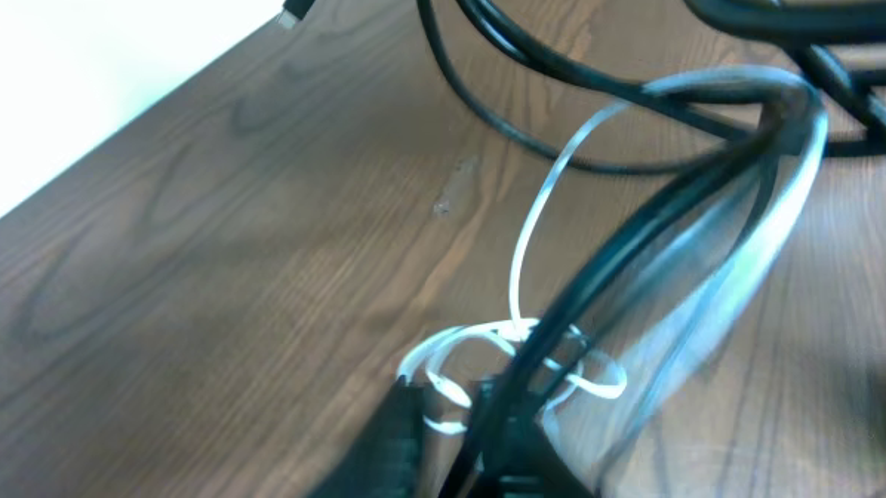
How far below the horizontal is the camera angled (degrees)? 58
